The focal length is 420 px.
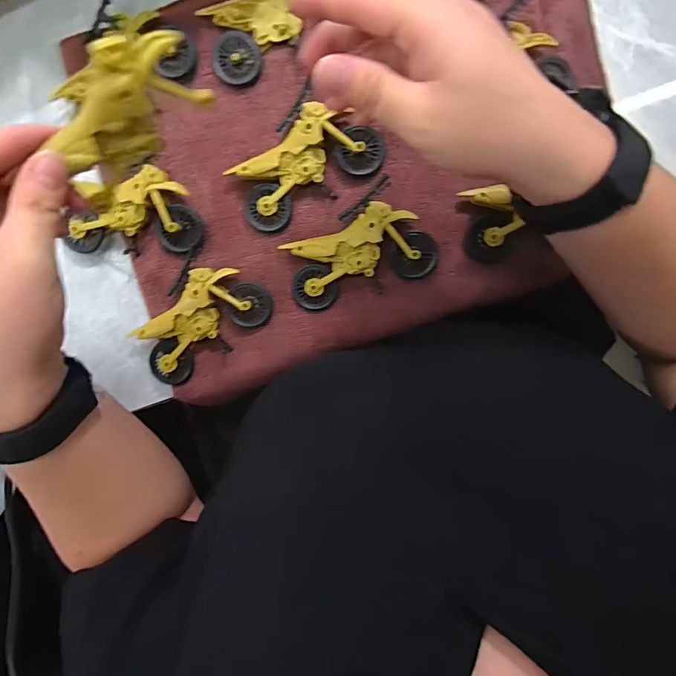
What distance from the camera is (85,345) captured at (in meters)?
0.368

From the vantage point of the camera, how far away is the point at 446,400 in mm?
417

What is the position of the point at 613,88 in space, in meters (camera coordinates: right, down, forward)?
(0.214, -0.194, 0.327)

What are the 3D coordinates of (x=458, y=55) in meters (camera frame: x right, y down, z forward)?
(0.050, -0.116, 0.173)

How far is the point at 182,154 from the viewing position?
34.4 cm

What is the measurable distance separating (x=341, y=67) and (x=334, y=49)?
0.049 m

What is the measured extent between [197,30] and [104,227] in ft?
0.559

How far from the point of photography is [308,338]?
352mm

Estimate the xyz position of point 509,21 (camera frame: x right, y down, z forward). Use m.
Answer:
(0.126, -0.231, 0.308)

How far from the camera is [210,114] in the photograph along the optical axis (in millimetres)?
338

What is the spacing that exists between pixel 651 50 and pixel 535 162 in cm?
24.8

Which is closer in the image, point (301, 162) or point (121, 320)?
point (301, 162)

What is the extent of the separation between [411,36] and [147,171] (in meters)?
0.233

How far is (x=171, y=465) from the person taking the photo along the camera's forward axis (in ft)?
1.083

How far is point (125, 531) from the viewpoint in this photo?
29.7 centimetres

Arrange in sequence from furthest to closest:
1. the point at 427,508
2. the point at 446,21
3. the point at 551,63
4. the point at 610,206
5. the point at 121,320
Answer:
the point at 427,508
the point at 121,320
the point at 551,63
the point at 610,206
the point at 446,21

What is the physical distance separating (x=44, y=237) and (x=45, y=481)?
144 mm

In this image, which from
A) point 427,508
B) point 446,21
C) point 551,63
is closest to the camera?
point 446,21

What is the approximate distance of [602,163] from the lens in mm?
188

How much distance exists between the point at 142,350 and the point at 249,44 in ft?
0.866

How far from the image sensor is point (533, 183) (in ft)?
0.632

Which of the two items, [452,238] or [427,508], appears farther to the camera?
[427,508]

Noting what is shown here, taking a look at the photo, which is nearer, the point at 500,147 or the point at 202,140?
the point at 500,147
